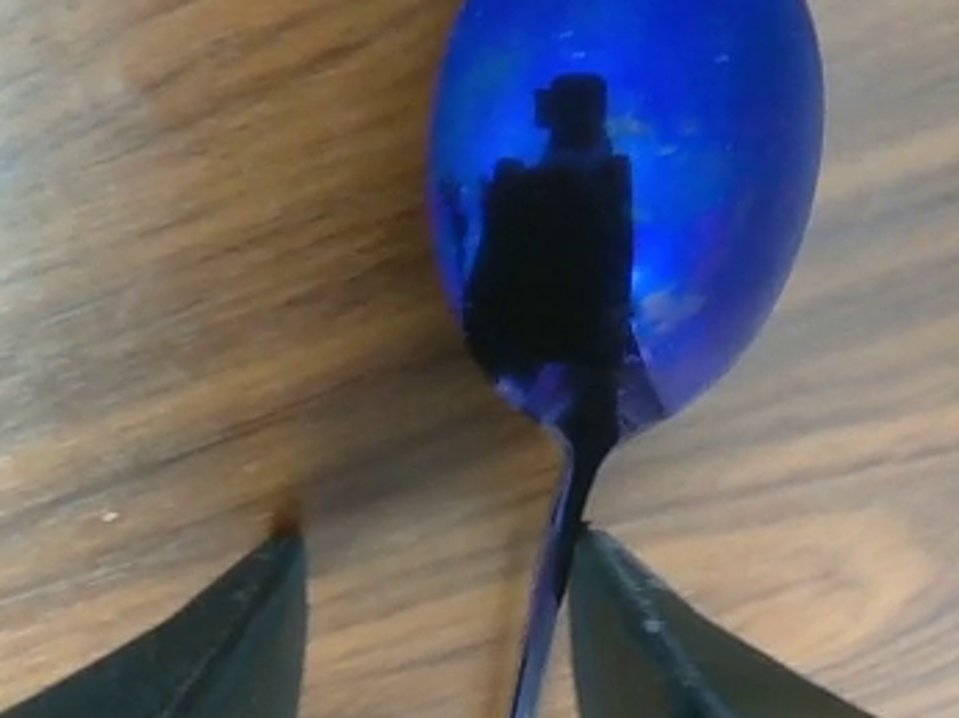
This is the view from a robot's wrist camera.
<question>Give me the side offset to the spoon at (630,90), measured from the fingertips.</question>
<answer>Right by 19 mm.</answer>
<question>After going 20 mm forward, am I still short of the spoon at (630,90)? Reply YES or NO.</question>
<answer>NO.</answer>
